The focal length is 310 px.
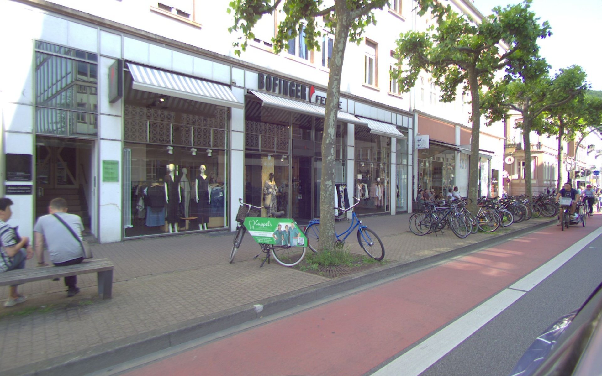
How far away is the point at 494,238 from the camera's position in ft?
29.5

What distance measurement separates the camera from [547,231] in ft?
36.4

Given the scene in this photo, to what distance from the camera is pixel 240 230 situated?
5982 mm

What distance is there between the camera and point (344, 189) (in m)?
12.5

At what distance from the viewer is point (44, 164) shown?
1128cm

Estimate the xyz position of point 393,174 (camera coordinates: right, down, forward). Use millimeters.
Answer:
(4918, -509, 15886)

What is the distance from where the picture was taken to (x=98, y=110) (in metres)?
7.46

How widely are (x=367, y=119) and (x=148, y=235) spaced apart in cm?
995

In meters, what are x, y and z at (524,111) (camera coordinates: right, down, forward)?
(11.65, -3.58, 15.92)

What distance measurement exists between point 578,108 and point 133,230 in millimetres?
21253

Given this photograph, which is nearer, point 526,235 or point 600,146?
point 526,235

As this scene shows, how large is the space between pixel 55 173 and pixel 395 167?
51.2 feet

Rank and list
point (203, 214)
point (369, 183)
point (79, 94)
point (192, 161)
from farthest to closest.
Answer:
1. point (192, 161)
2. point (369, 183)
3. point (203, 214)
4. point (79, 94)

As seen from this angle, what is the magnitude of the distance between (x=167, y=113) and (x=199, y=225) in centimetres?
666

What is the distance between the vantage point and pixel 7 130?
6419mm

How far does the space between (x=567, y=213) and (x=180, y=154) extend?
19044mm

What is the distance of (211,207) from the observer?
10359 millimetres

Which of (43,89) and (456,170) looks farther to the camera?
(456,170)

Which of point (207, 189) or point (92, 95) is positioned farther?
point (207, 189)

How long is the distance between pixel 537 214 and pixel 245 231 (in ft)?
52.3

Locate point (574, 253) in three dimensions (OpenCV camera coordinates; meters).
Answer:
(6.46, 1.54, 7.24)

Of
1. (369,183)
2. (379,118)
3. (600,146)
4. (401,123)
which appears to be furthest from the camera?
(600,146)

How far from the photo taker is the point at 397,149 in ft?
55.7
